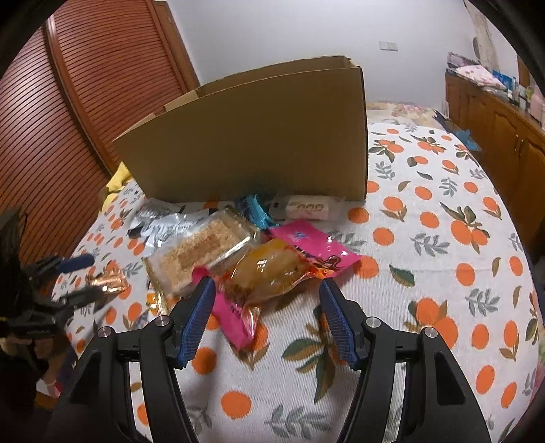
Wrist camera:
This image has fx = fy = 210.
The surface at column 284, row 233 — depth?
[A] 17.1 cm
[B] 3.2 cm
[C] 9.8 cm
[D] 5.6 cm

[A] 17.1 cm

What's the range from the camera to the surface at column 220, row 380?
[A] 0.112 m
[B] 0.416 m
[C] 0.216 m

[A] 0.112 m

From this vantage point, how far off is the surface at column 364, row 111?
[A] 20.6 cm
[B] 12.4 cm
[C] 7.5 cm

[B] 12.4 cm

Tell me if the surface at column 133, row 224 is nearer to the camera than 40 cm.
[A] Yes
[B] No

[A] Yes

